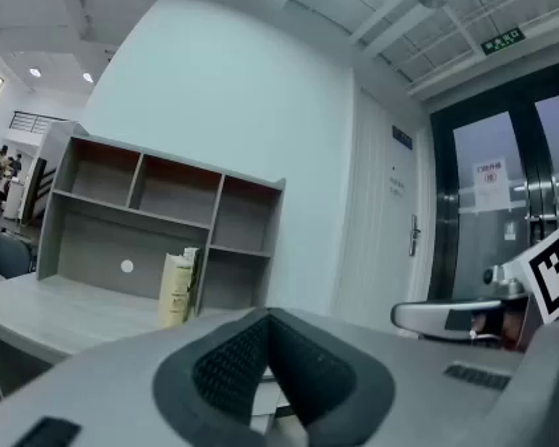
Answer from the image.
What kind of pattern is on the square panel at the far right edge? Black and white blocky marker pattern
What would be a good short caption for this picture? Low view of an office with empty shelves
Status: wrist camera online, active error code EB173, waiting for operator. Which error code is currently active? EB173
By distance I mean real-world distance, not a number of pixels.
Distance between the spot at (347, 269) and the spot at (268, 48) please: 1.357 m
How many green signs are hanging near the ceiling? There is one green sign near the ceiling.
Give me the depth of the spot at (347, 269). 1.119 m
